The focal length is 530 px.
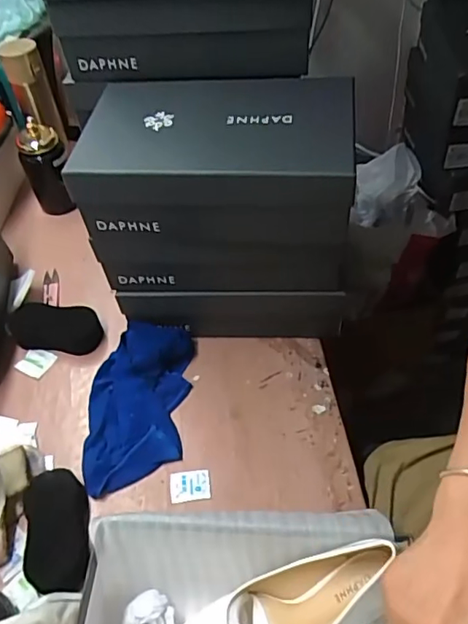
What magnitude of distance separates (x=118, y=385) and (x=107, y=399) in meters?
0.022

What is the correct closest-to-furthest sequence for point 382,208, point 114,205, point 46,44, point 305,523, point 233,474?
point 305,523 → point 114,205 → point 233,474 → point 46,44 → point 382,208

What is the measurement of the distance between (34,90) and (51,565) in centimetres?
73.6

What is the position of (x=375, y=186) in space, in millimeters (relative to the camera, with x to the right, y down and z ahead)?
(264, -235, 1002)

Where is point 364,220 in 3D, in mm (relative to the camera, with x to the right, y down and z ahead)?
(245, -171, 1001)

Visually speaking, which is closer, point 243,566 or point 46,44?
point 243,566

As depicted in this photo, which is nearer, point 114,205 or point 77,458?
point 114,205

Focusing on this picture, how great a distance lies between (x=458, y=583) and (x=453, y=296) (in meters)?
1.044

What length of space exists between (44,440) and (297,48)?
1.871 ft

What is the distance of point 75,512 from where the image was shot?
59.4 cm

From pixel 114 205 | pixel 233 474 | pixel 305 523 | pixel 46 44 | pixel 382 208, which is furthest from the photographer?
pixel 382 208

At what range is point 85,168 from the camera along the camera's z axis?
0.539m

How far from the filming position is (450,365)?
4.422 ft

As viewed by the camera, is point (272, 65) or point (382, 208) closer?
point (272, 65)

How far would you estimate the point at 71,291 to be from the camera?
2.702ft

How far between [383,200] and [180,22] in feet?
1.724

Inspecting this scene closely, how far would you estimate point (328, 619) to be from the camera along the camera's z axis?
0.471 m

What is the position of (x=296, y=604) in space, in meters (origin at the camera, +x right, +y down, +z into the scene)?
(0.059, 0.277, 0.503)

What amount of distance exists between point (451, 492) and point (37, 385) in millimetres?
569

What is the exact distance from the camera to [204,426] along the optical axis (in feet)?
2.211

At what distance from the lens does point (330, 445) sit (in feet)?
2.113

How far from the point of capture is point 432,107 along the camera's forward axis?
1.104 meters

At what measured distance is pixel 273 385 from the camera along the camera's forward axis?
2.314ft
